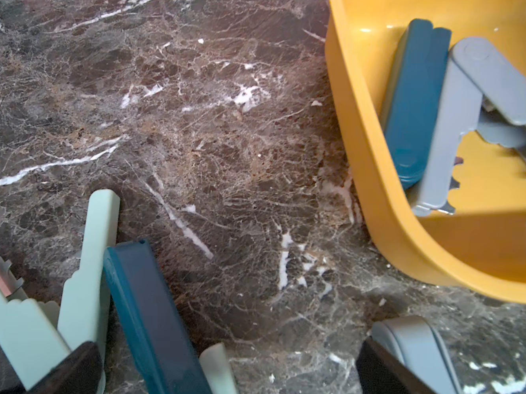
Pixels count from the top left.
For the next grasp on the yellow plastic storage box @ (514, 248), shift left or shift right? right
Tell me how much farther the gripper must advance to line up with the yellow plastic storage box. In centimeters, please. Just the number. 8.4
